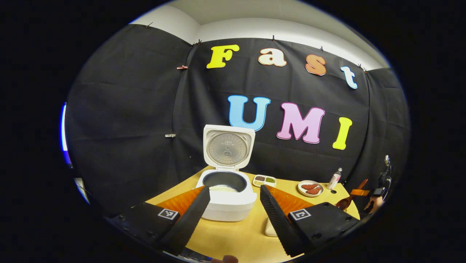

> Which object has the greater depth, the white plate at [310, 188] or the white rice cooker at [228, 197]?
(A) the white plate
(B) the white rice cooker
(A) the white plate
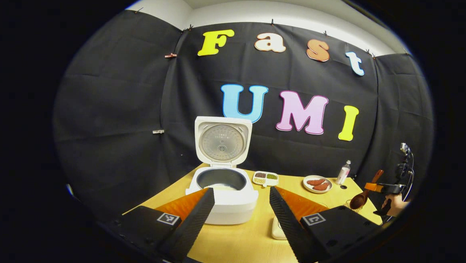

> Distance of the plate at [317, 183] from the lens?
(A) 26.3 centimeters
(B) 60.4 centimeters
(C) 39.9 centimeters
(B) 60.4 centimeters
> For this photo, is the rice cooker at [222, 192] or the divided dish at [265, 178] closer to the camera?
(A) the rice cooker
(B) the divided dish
(A) the rice cooker
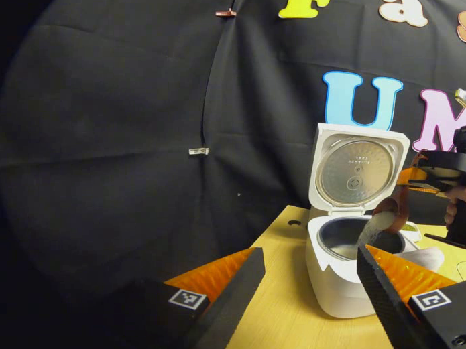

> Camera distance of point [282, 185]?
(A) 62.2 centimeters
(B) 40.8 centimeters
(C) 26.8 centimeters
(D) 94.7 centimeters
(D) 94.7 centimeters
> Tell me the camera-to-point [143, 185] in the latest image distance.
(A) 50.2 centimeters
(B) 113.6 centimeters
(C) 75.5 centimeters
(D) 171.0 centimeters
(C) 75.5 centimeters
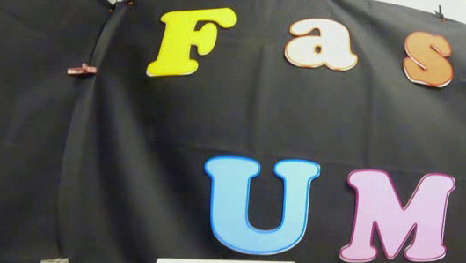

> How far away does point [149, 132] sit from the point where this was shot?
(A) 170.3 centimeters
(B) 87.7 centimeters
(B) 87.7 centimeters
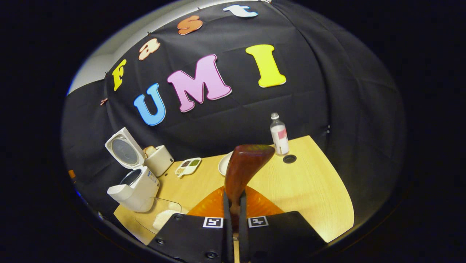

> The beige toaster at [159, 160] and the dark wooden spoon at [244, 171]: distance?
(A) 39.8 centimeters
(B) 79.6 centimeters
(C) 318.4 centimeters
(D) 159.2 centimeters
(B) 79.6 centimeters
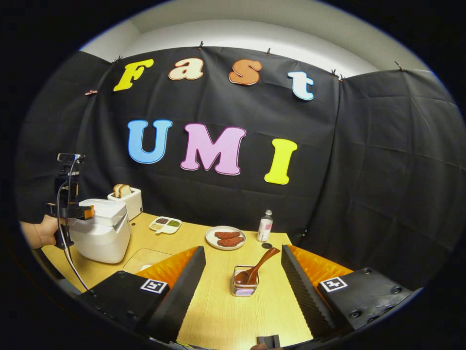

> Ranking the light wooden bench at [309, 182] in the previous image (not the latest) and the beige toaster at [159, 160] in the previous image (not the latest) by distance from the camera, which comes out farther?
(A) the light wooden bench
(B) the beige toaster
(B) the beige toaster
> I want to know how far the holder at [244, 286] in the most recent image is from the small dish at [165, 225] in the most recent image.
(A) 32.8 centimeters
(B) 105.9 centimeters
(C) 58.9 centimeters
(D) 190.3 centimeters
(C) 58.9 centimeters
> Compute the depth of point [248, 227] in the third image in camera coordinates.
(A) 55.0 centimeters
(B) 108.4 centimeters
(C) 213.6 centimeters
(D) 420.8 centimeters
(B) 108.4 centimeters
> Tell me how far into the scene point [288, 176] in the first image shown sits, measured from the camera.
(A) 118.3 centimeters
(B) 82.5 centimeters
(B) 82.5 centimeters
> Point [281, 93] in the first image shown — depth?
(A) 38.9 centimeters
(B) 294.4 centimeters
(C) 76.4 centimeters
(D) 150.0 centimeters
(C) 76.4 centimeters
